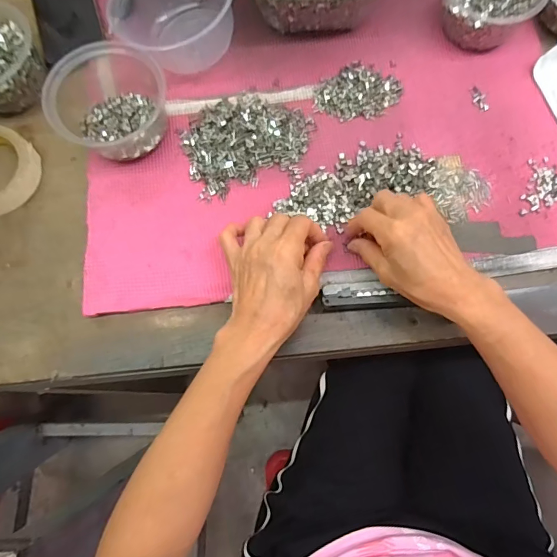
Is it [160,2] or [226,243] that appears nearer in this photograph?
[226,243]

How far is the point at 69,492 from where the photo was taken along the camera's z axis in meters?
1.06

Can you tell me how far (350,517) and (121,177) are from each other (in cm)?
45.4

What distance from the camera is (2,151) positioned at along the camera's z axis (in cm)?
49.9

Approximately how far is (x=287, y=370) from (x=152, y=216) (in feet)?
2.29

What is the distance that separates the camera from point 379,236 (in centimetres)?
35.1

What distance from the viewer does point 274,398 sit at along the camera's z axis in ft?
3.44

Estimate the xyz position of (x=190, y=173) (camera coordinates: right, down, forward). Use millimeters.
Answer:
(-91, -110, 455)

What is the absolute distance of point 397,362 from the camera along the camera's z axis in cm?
53.1

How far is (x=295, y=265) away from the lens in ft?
1.15

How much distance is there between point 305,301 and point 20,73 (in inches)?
15.30

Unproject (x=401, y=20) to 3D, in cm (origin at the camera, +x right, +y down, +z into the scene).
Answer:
(14.4, -29.6, 48.0)

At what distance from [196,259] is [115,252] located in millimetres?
82

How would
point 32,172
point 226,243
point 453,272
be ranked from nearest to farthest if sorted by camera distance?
point 453,272 → point 226,243 → point 32,172

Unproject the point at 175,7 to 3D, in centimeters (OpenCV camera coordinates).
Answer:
(-11.0, -29.2, 47.4)

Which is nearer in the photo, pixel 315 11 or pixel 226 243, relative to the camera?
pixel 226 243

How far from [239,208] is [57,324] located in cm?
21.6

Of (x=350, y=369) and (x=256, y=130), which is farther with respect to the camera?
(x=350, y=369)

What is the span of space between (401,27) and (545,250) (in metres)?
0.30

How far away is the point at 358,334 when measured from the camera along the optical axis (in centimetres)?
40.6

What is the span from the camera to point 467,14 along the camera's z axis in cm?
43.8

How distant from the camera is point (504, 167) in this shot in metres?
0.43

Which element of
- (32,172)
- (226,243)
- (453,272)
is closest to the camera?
(453,272)
